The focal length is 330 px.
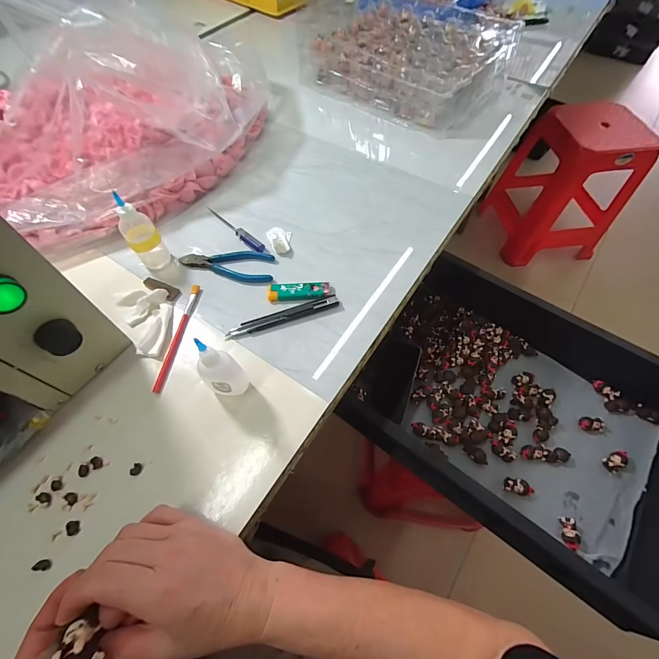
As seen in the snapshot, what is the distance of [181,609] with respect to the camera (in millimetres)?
221

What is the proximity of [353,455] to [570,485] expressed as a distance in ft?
1.828

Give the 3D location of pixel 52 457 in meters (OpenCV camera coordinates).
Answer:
(-0.276, 0.127, 0.329)

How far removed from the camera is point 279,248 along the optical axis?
0.454 metres

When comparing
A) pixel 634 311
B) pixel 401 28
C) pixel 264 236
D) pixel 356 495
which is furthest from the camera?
pixel 634 311

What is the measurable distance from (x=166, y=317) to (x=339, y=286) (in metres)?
0.220

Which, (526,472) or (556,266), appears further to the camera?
(556,266)

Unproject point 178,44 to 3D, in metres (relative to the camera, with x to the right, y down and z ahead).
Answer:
(-0.223, -0.420, 0.486)

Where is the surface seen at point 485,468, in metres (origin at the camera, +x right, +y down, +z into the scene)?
(0.281, 0.251, 0.595)

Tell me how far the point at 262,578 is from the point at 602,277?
67.15 inches

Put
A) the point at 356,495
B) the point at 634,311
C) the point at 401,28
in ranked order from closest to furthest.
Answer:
the point at 401,28
the point at 356,495
the point at 634,311

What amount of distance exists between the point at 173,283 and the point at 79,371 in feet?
0.479

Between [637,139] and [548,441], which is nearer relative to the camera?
[548,441]

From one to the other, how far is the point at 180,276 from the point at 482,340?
60.1 cm

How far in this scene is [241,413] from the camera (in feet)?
1.152

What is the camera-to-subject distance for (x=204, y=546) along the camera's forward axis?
0.855 feet

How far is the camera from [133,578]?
0.221 meters

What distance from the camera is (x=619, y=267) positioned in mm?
1375

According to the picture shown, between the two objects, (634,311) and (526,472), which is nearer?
(526,472)

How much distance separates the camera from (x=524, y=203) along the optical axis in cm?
133.7

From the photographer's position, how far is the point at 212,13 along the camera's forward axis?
884mm

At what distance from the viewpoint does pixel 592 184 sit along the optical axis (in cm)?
130.9

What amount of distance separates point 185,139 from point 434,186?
0.375 meters
